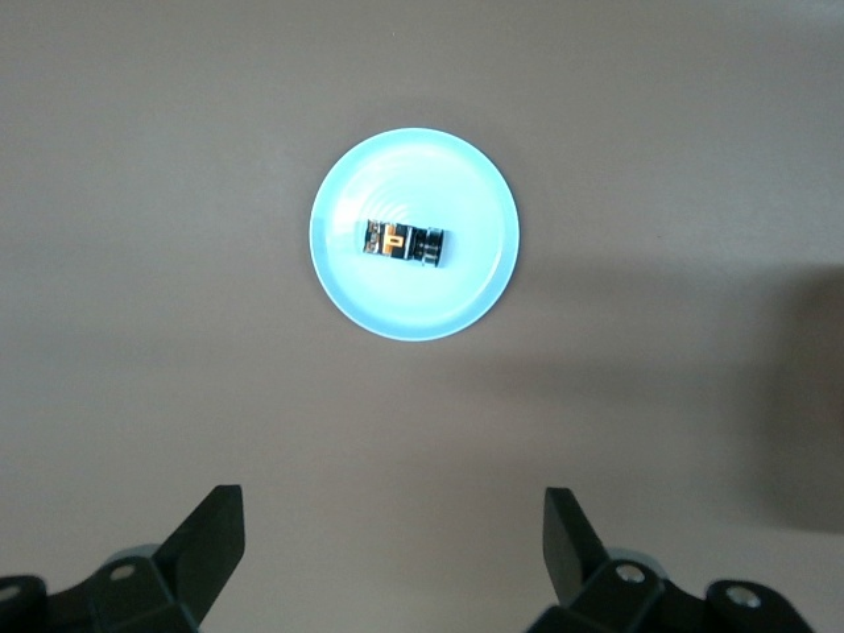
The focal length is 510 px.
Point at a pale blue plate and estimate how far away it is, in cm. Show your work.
Pixel: (414, 177)
Opposite edges: (339, 159), (489, 309)
Apparent size = √((489 - 339)² + (309 - 159)²) = 212 px
True size ≈ 18.6 cm
Depth = focal length · true size / apparent size = 510 · 18.6 / 212 = 44.7 cm
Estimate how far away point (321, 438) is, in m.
0.505
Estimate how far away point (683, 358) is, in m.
0.472
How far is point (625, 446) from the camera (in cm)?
48.9
